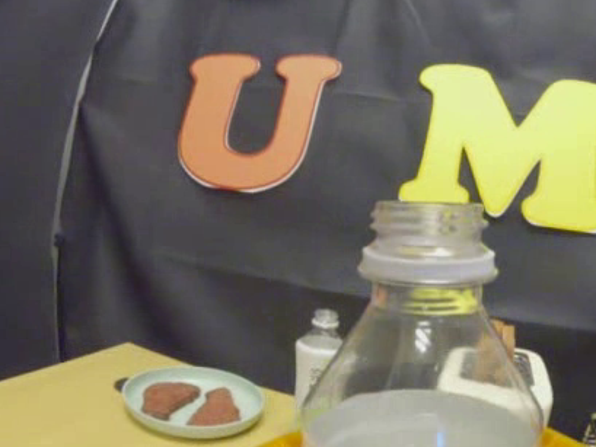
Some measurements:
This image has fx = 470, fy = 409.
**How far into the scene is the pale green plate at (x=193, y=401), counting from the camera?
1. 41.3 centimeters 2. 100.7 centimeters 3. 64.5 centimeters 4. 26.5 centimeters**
3

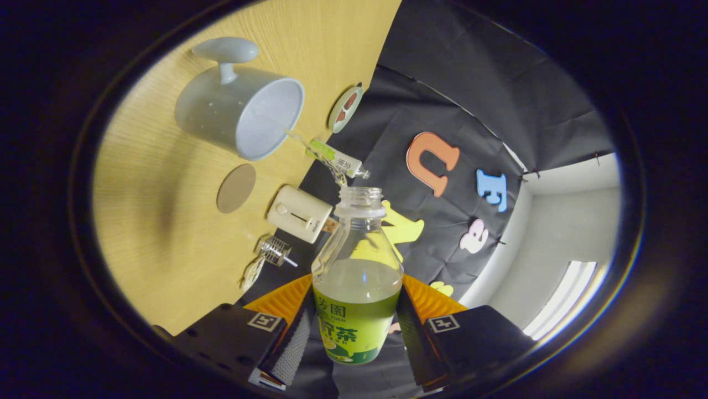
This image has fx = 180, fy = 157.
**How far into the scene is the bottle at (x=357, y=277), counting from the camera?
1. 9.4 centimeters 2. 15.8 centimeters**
1

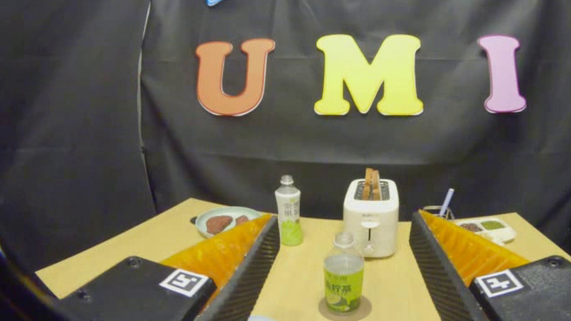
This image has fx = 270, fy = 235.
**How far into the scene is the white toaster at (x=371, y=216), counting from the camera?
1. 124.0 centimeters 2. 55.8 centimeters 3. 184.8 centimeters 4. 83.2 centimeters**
2

